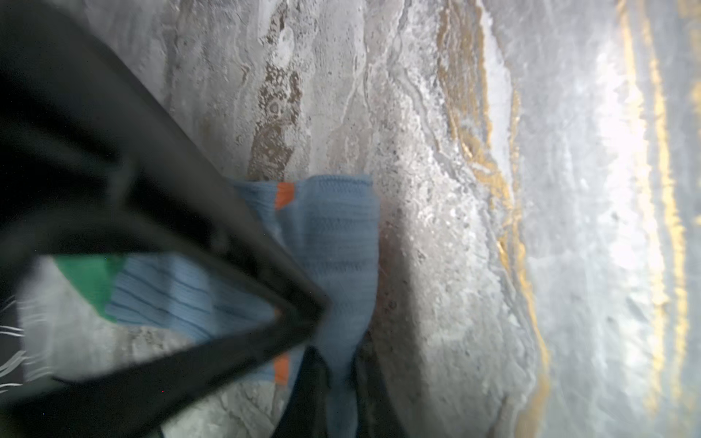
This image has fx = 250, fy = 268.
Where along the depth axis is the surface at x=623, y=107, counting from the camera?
66 mm
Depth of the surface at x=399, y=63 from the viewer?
92 mm
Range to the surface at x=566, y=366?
74 mm
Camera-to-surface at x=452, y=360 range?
88 mm
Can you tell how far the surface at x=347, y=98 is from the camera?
103 mm
